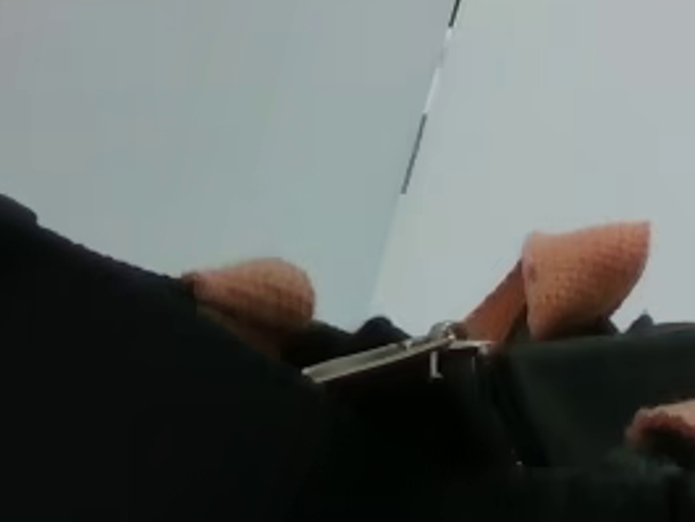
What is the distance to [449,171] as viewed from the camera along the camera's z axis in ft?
2.972

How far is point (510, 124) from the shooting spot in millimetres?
897

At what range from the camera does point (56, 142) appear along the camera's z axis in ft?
1.992

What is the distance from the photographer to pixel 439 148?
908mm

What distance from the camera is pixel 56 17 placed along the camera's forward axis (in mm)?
585

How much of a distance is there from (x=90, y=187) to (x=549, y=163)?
13.00 inches

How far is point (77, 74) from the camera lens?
60.7cm

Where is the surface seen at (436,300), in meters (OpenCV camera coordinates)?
(0.049, 0.022, 0.909)

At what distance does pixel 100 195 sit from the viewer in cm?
64.6

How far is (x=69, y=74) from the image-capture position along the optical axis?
0.602 m

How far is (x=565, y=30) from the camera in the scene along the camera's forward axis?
888mm

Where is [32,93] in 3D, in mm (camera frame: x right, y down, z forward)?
(-115, -62, 585)

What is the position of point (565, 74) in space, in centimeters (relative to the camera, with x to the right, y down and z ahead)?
(11.4, -9.8, 88.8)
